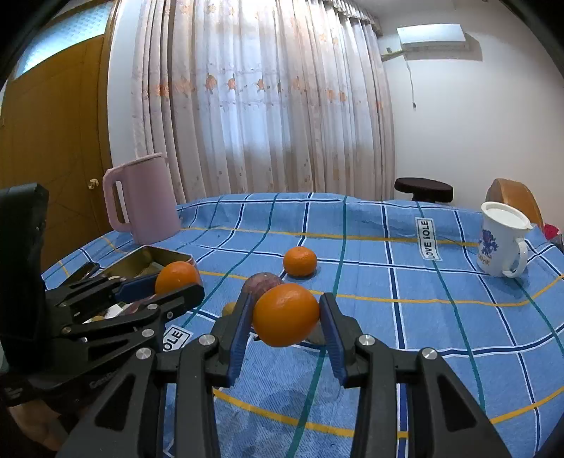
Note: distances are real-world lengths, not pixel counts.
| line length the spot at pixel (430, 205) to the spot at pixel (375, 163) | 1881 mm. |
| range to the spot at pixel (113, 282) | 134 mm. |
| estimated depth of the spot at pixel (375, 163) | 1962 mm. |
